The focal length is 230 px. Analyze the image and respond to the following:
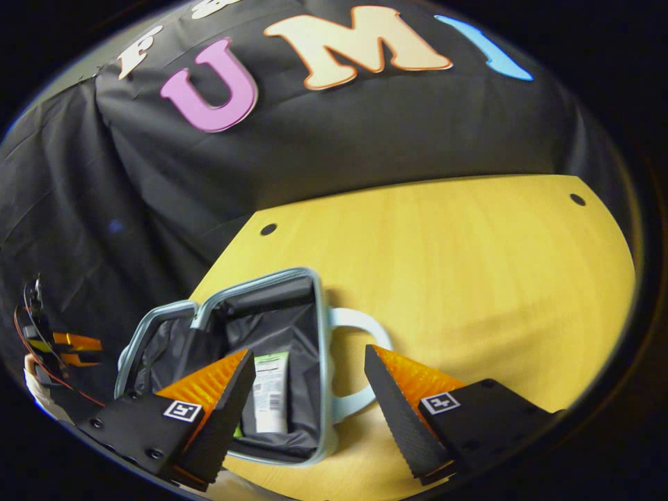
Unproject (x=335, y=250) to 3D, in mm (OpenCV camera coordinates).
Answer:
(3, 1, 465)

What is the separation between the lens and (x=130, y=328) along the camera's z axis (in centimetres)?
48.1

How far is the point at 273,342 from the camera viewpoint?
30.6 cm

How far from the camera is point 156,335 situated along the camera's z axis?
348 millimetres

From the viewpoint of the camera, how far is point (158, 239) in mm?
683

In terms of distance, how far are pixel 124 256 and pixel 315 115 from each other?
0.797 metres

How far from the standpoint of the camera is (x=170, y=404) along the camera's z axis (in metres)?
0.052

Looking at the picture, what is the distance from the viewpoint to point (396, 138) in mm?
475

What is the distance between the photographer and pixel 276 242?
0.562 meters

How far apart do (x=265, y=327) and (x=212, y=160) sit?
58.1 cm

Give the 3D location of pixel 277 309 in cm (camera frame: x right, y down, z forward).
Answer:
(-9.2, 11.3, 35.2)

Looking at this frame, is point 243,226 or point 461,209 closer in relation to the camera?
point 461,209

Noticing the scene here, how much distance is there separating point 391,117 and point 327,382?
0.589 meters

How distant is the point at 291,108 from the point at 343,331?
0.562 m

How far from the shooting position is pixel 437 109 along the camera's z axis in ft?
1.290

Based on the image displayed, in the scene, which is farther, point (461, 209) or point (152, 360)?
point (461, 209)

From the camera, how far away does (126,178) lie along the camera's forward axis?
0.535 m

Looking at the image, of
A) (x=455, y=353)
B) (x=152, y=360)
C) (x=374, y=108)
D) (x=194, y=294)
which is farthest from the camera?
(x=194, y=294)

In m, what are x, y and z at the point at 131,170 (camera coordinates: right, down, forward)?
(-0.757, -0.365, 0.533)

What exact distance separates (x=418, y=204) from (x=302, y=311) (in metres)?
0.377

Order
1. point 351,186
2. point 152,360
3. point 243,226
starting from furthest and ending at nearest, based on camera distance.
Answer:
1. point 243,226
2. point 351,186
3. point 152,360

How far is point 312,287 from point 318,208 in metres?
0.356

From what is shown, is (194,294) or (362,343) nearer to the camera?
(362,343)
